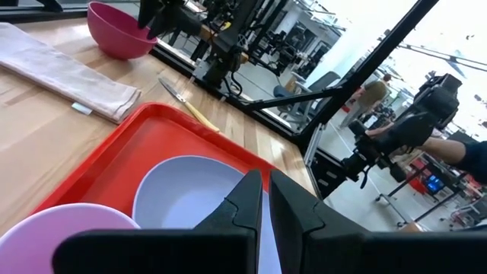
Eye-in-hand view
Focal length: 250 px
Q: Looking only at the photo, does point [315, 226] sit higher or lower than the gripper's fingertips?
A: lower
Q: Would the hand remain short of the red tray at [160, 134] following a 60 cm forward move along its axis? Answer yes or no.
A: no
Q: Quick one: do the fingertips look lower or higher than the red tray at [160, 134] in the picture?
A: lower
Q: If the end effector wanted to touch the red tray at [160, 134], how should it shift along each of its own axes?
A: 0.164 m left, 0.088 m down, 0.324 m forward
